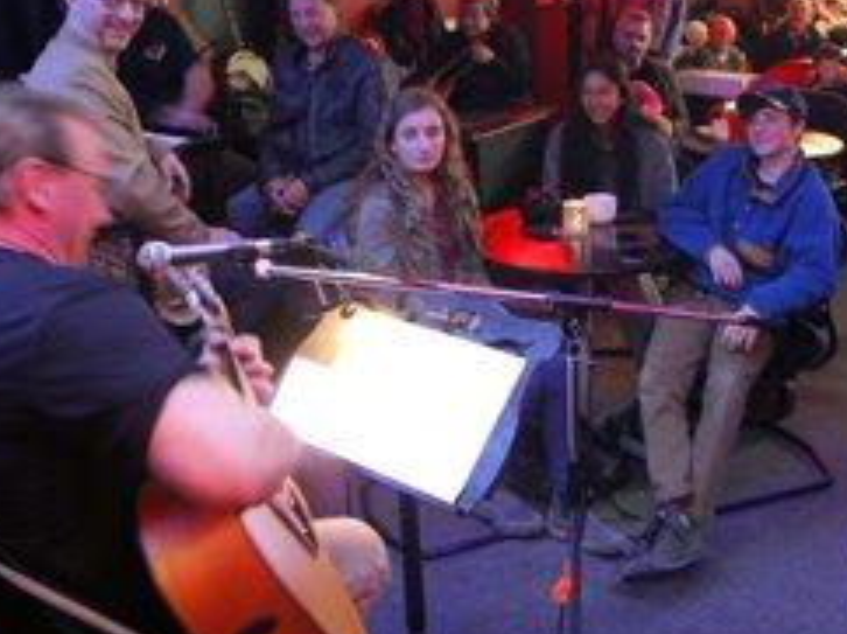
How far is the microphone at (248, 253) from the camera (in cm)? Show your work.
Opposite edges: (135, 255), (327, 250)
True size across the view ≈ 30.0 cm
Apparent size = √((327 − 135)² + (255 − 250)²) = 192 px
Focal length ≈ 1140 px
Distance from the camera = focal length × true size ÷ apparent size = 1140 × 30.0 ÷ 192 = 178.1 cm
